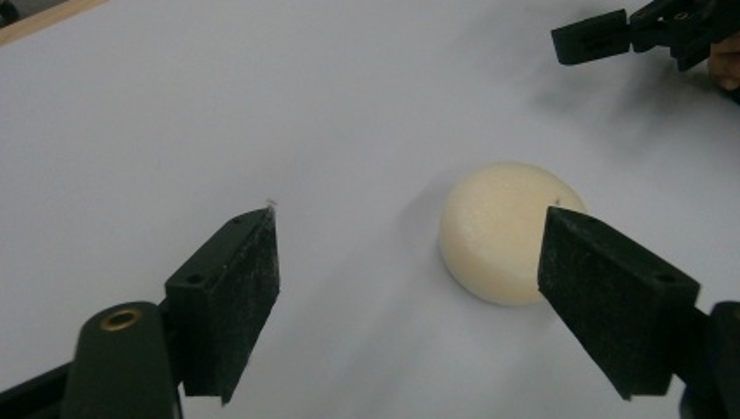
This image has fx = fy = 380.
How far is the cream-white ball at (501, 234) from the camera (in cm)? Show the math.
Real size ≈ 6.5 cm
Opposite edges: (473, 292), (535, 166)
Apparent size = √((535 - 473)² + (292 - 166)²) = 140 px
Depth = focal length · real size / apparent size = 380 · 6.5 / 140 = 17.6 cm
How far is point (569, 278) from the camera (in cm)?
8.6
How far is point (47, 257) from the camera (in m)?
0.20
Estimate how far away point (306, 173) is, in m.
0.22
